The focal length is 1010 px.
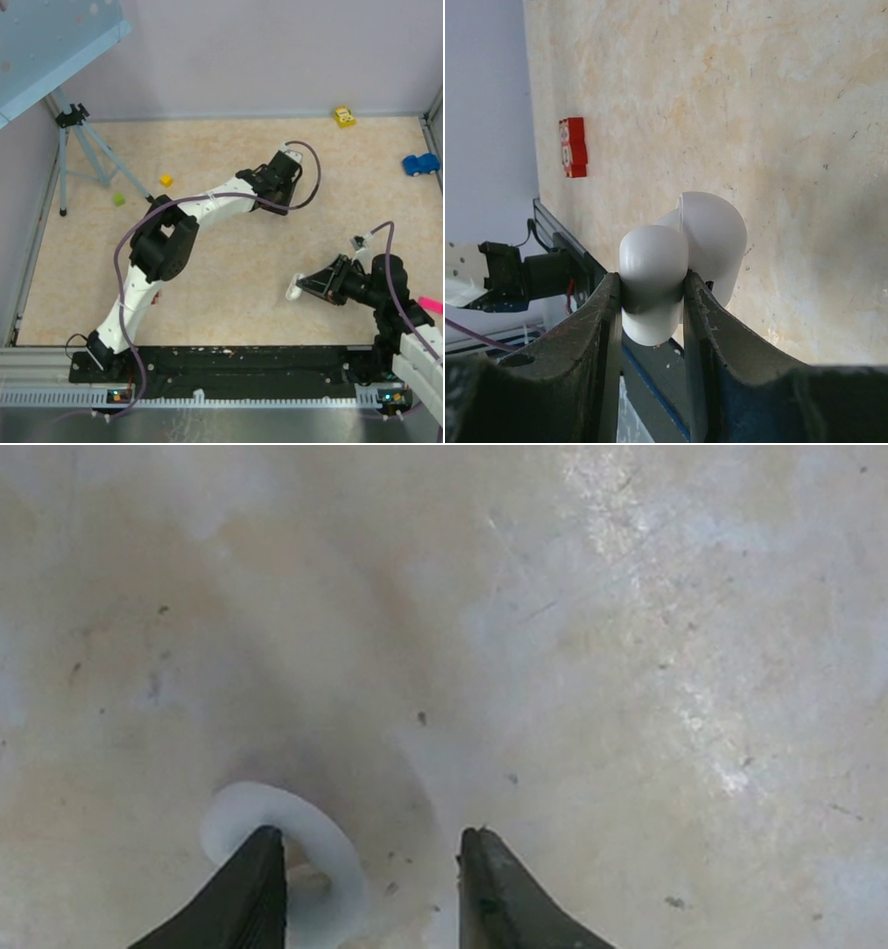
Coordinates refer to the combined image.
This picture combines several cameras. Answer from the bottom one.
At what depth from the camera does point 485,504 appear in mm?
154

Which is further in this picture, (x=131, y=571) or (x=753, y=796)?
(x=753, y=796)

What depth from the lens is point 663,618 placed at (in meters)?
0.16

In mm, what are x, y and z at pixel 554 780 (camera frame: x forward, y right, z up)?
(165, 17, -14)

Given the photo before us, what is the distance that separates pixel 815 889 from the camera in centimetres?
17.6

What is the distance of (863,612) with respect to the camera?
0.548 ft

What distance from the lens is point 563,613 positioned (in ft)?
0.52

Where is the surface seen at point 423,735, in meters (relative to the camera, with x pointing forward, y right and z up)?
(0.160, -0.004, -0.006)

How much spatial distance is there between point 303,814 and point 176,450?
59 millimetres

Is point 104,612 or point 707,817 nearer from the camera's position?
point 104,612

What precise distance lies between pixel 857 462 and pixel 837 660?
31mm

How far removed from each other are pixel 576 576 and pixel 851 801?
6.2 cm

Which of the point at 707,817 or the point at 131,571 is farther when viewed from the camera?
the point at 707,817

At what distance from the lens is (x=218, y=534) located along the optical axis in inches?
5.88

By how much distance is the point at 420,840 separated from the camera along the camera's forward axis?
164mm

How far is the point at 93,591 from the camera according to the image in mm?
148
